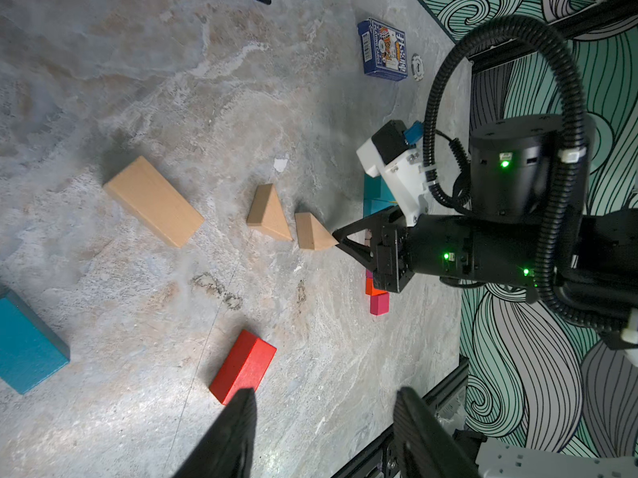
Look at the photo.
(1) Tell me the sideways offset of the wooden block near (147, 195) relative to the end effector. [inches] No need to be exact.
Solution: Left: 5 in
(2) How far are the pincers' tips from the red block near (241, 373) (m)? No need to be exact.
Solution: Approximately 0.18 m
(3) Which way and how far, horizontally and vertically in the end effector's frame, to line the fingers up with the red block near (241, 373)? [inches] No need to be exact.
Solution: Left: 3 in; down: 5 in
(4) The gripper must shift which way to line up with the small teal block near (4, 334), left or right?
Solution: Left
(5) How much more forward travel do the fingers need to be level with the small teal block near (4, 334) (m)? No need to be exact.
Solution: Approximately 0.05 m
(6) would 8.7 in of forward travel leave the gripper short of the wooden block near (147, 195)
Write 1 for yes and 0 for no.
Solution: 0
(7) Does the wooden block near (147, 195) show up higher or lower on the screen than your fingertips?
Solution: Higher
